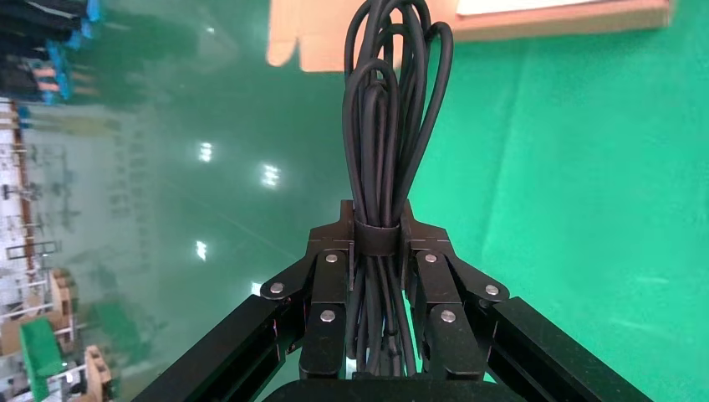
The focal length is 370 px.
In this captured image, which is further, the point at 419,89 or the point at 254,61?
the point at 254,61

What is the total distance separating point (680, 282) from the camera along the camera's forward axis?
11.05 inches

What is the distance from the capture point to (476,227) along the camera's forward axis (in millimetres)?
379

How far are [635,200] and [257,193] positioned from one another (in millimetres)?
503

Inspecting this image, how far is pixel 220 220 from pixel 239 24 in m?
0.348

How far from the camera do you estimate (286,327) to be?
0.105 meters

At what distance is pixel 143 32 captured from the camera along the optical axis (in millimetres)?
810

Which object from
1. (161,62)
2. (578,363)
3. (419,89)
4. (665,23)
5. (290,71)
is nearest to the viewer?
(578,363)

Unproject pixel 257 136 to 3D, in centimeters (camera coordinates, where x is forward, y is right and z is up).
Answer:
(58.7, -15.9, 11.0)

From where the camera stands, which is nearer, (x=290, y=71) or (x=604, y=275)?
(x=604, y=275)

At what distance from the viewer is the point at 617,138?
0.293 m

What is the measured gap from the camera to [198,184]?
2.417 feet

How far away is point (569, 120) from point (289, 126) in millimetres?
361

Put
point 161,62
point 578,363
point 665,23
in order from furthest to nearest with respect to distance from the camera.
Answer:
point 161,62 → point 665,23 → point 578,363

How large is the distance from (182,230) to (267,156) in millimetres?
367

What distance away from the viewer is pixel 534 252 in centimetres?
34.6

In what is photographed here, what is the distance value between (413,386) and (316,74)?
1.541 ft

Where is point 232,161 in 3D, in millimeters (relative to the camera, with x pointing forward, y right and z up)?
(642, -216, 78)

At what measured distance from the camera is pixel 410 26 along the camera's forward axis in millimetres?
135

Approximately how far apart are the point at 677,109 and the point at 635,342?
191mm

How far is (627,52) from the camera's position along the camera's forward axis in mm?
281

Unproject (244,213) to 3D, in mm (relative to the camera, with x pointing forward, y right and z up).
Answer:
(643, -196, -15)

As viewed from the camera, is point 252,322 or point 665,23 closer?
point 252,322
